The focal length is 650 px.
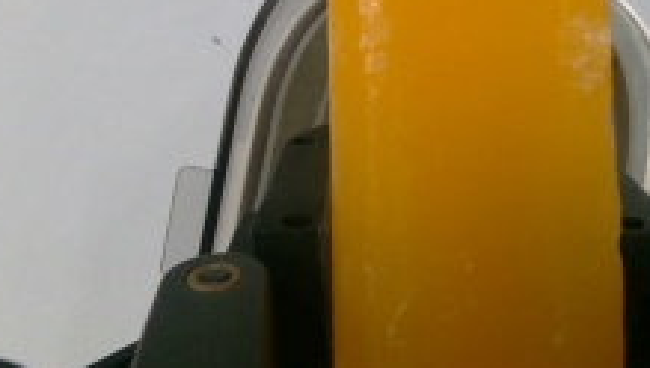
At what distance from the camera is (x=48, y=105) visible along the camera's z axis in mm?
200

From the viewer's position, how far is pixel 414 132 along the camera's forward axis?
7.3 cm

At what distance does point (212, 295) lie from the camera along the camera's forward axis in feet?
0.247

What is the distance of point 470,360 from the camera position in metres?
0.071

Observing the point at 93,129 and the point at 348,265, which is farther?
the point at 93,129

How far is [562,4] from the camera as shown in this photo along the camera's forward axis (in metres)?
0.073

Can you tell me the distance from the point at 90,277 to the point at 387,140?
0.143 meters

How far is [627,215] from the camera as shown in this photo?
0.268ft

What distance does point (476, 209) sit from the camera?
0.237 ft

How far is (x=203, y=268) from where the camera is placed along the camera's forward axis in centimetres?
8.1

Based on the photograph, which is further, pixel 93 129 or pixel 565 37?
pixel 93 129

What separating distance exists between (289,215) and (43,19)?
15.0 centimetres

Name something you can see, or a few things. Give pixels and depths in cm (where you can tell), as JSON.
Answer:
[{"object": "orange slab", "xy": [473, 179], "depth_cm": 7.2}, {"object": "white oval dish", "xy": [274, 108]}]

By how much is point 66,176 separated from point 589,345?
6.48 inches

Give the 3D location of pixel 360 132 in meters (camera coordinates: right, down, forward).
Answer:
(0.004, -0.006, 0.075)

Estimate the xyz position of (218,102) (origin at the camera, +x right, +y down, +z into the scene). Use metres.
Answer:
(-0.030, -0.023, 0.190)

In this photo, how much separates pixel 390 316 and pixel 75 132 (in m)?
0.151
